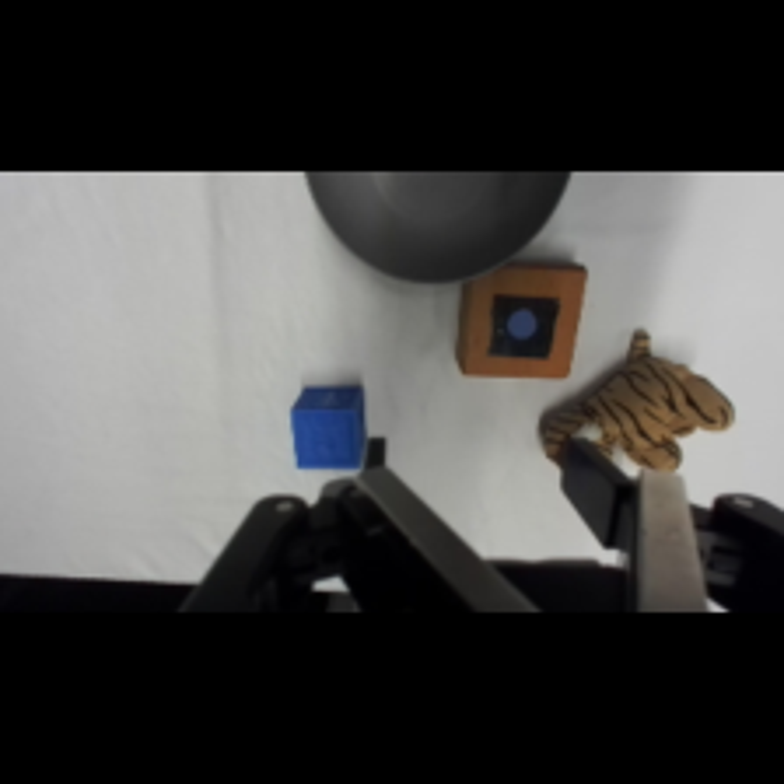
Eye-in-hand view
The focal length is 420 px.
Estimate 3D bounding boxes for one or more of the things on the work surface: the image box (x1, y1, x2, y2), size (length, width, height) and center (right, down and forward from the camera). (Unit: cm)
- tiger plush toy: [542, 332, 735, 472], [12.7, 7.3, 7.3], [19.9, 2.4, 36.4] cm
- blue cube: [290, 388, 368, 469], [6.1, 6.1, 4.9], [-5.3, 2.9, 38.7] cm

